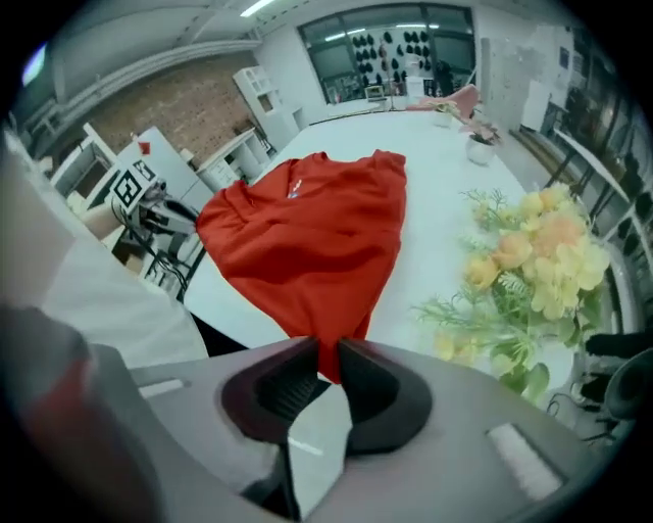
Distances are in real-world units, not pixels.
distance from the spot at column 371, row 131 to the spot at column 434, row 243 is roughly 416 millimetres
Looking through the camera, the spot at column 412, row 199 is about 192 millimetres away.
Subtracting the depth of the spot at column 446, row 262 from that of the spot at column 246, row 145 gives 1810 millimetres.
The camera's distance to the spot at column 355, row 122 is greater than its distance to the spot at column 423, row 150 by 197 millimetres.
The spot at column 371, row 131 has a depth from the camera of 359 millimetres.
In camera coordinates, the spot at column 434, row 243 has a depth of 152 millimetres.
The actual distance between the spot at column 446, row 262 and the spot at column 423, row 150 is close to 269 millimetres.
